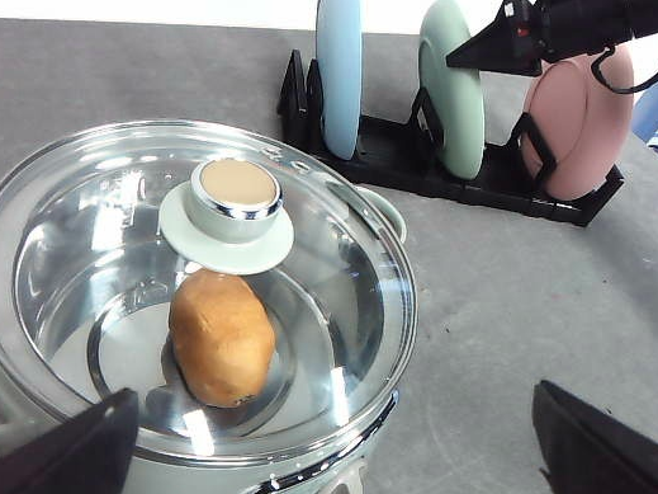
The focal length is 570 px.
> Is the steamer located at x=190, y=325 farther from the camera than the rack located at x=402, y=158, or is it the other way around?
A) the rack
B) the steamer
A) the rack
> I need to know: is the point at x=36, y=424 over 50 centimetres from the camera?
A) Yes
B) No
B) No
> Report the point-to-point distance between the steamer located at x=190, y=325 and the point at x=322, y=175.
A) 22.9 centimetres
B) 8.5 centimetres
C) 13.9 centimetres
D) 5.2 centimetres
C) 13.9 centimetres
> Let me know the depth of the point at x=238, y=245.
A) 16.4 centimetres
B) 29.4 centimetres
B) 29.4 centimetres
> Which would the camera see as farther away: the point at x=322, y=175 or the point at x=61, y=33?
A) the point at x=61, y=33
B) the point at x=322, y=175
A) the point at x=61, y=33
